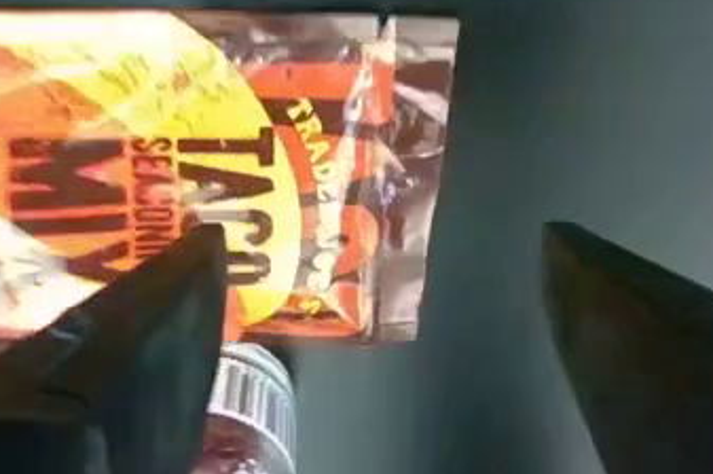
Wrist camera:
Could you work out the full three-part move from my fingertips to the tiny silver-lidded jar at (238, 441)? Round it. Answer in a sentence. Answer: For the jaws to reach the tiny silver-lidded jar at (238, 441), they need to travel 0.03 m to the left, 0.05 m down and 0.01 m forward.
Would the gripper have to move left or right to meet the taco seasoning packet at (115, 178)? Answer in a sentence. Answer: Relative to the gripper, the taco seasoning packet at (115, 178) is on the left.
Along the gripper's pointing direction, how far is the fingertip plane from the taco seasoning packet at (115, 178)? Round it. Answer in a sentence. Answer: Along where the gripper points, the separation between its tips and the taco seasoning packet at (115, 178) is 0.03 m.
